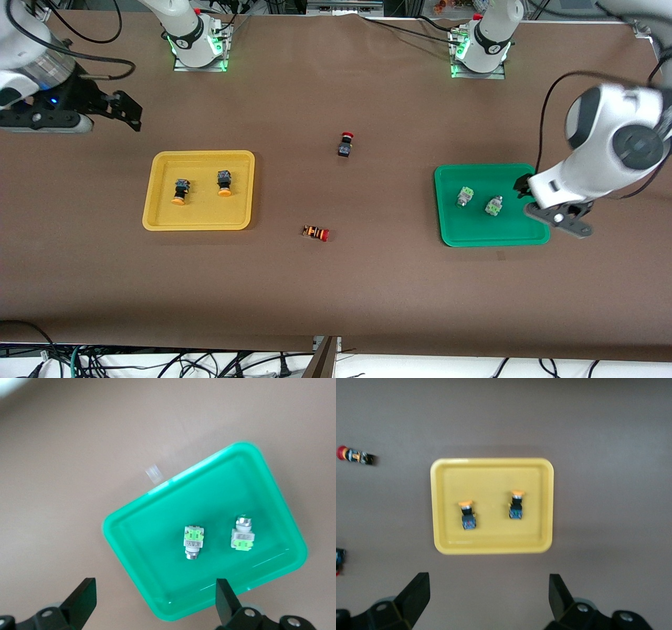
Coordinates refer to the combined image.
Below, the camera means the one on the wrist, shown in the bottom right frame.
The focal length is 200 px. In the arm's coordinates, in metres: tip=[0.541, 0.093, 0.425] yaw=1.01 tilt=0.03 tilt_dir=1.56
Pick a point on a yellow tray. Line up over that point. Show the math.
Yellow tray: pixel (494, 547)
Where the gripper would land: (496, 510)
Error right in the picture ≈ -0.008 m
Error up in the picture ≈ -0.103 m
Picture right, in the arm's axes = (cos(yaw), sin(yaw)) = (cos(1.01), sin(1.01)) = (0.532, 0.847)
Picture up, in the arm's axes = (-sin(yaw), cos(yaw)) = (-0.847, 0.532)
Move = error right × picture right + error up × picture up = -0.008 × (0.532, 0.847) + (-0.103) × (-0.847, 0.532) = (0.083, -0.062) m
New position = tip + move = (0.541, 0.093) + (0.083, -0.062) = (0.624, 0.031) m
Distance to move = √(0.083² + (-0.062)²) = 0.104 m
Lined up before moving (within 0.02 m)? 0.104 ≥ 0.02, so no
